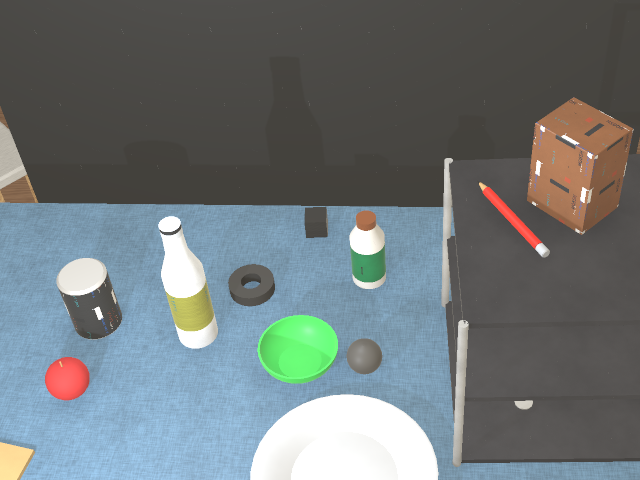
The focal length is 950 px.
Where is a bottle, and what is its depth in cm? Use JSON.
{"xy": [186, 288], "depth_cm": 132.5}
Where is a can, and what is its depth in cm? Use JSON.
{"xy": [89, 298], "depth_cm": 137.8}
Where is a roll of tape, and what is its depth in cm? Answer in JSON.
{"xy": [253, 293], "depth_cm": 146.2}
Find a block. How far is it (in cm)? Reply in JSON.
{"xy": [316, 222], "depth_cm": 153.8}
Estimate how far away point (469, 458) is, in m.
1.24
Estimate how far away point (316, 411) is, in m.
1.31
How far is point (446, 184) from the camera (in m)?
1.26
